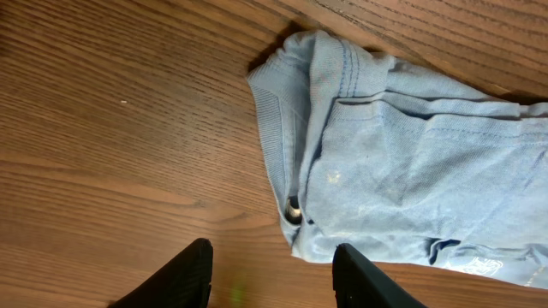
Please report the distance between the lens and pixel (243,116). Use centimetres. ~18.3 centimetres
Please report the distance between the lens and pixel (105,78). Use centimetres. ~16.6 centimetres
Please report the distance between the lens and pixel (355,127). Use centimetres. ~16.4 centimetres
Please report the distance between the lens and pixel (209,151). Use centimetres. ~19.8 centimetres
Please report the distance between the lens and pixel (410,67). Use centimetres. ~16.4 centimetres
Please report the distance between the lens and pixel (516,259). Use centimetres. ~25.2 centimetres
